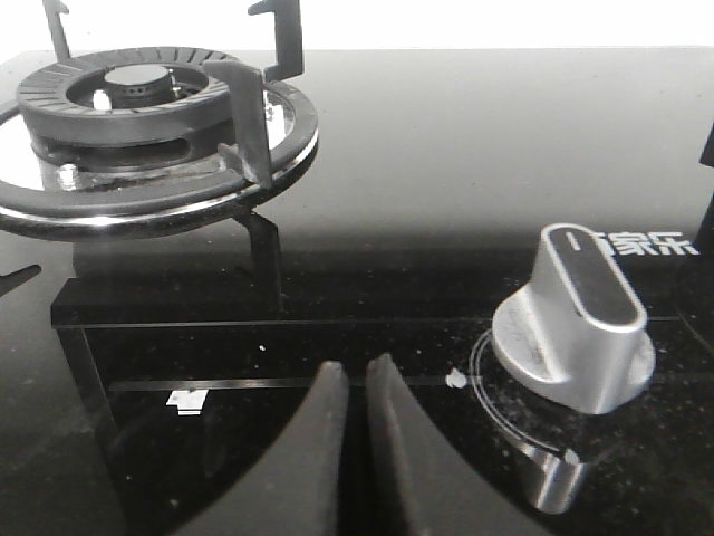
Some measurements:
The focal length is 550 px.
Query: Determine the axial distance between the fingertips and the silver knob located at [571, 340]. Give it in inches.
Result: That'd be 0.8 inches.
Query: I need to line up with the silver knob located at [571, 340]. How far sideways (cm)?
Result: Around 5.2 centimeters to the right.
